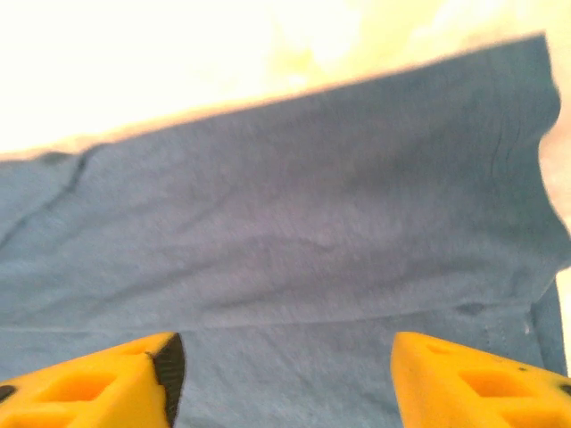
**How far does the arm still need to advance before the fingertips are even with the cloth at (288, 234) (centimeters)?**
8.9

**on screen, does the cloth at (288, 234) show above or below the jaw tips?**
above

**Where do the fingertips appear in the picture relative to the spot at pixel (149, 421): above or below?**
above

